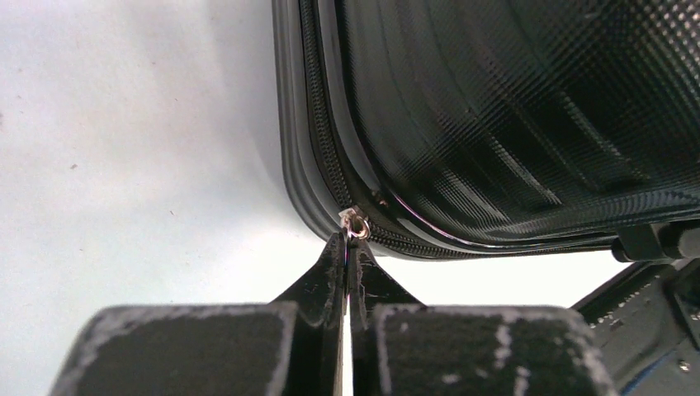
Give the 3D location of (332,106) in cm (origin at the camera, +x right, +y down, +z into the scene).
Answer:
(-0.9, -4.2, 15.8)

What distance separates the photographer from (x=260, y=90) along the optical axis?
24.4cm

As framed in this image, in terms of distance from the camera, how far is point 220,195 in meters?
0.22

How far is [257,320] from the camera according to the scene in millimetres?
34

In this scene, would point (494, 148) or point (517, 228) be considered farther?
point (517, 228)

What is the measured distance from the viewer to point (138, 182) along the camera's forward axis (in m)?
0.20

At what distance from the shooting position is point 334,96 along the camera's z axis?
0.15 m

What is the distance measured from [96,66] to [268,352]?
247mm

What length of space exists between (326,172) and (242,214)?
0.266ft

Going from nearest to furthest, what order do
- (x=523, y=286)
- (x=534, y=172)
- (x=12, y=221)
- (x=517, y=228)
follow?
(x=534, y=172) → (x=517, y=228) → (x=12, y=221) → (x=523, y=286)

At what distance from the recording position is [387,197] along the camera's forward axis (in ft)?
0.49

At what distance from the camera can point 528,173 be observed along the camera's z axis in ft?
0.36

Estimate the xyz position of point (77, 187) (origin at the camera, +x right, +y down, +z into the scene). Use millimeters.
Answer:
(-150, -6, 192)

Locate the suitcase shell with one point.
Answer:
(512, 107)

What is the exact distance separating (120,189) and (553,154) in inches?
8.38

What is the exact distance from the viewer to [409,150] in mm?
133

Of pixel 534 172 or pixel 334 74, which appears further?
pixel 334 74

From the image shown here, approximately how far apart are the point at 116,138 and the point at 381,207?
16.3 centimetres
